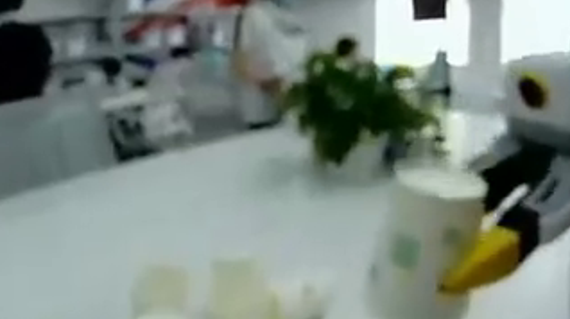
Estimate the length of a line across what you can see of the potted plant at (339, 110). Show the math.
True size ≈ 32.6 cm
Edge pixels: (286, 100), (421, 127)
Size in the image = √((421 − 286)² + (127 − 100)²) = 138 px
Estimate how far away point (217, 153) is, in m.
1.23
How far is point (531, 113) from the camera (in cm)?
22.0
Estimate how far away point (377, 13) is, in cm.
578.2
